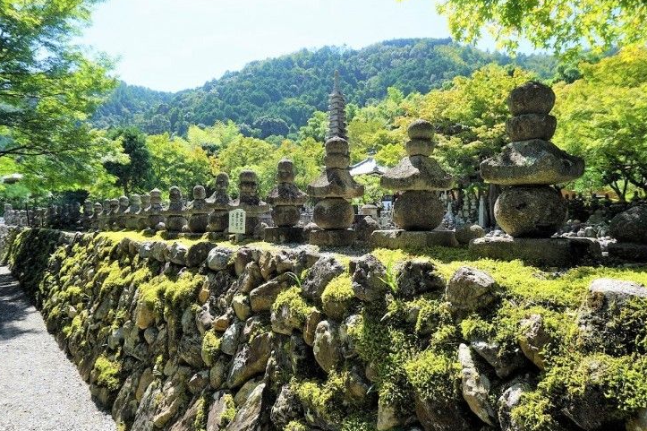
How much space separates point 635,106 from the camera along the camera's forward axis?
11.5 meters

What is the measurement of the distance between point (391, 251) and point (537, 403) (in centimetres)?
234

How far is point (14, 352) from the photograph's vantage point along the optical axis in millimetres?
9700

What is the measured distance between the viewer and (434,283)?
293cm

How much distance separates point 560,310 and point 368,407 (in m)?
1.43

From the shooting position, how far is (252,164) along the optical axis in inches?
1596

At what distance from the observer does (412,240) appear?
4.27 metres

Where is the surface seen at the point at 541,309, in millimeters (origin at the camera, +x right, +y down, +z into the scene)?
(1149, 494, 2280)

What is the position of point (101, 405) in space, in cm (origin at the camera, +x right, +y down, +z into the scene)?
(-354, 303, 690)

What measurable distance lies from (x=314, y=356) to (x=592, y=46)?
747 centimetres

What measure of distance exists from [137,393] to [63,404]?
2.05 metres

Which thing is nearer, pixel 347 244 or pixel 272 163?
pixel 347 244

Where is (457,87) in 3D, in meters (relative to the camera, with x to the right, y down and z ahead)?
(6.89, -6.57, 22.20)

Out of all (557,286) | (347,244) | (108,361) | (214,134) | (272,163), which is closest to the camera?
(557,286)

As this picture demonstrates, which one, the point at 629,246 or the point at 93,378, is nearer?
the point at 629,246

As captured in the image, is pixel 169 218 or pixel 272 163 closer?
pixel 169 218

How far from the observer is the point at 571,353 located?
79.0 inches

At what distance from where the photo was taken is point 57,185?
52.5 feet

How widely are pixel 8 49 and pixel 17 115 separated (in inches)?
73.2

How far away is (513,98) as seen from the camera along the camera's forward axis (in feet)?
11.7

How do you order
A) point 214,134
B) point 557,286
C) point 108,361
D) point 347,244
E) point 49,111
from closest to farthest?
point 557,286, point 347,244, point 108,361, point 49,111, point 214,134

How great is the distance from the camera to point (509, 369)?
223 centimetres

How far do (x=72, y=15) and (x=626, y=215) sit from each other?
52.6ft
